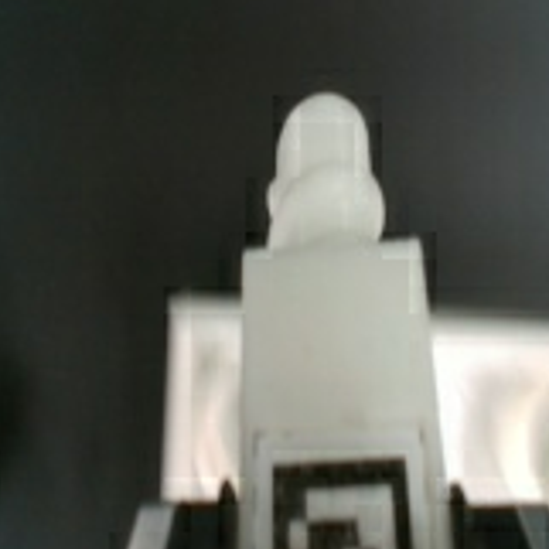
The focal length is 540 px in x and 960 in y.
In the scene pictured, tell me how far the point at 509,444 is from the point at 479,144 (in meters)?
0.07

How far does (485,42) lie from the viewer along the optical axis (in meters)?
0.21

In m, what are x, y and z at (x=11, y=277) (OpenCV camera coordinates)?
(-0.099, 0.001, 0.211)

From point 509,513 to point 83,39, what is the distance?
18.3 cm

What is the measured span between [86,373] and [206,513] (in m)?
0.14

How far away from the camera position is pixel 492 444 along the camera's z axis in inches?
8.27

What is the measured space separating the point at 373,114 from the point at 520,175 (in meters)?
0.06

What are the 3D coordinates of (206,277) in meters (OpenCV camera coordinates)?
(-0.026, 0.001, 0.210)

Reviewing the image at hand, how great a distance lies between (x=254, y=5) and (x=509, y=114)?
103 millimetres

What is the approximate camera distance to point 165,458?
0.21 m

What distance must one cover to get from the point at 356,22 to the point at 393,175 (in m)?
0.04

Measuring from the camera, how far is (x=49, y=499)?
213mm

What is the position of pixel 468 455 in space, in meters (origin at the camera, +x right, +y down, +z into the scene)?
(0.077, 0.040, 0.210)

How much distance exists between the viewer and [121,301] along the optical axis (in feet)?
0.69

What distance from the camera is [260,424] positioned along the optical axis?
82 mm

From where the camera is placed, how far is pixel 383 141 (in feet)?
0.68

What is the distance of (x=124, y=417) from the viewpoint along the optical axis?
212mm

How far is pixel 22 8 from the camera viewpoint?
0.21m
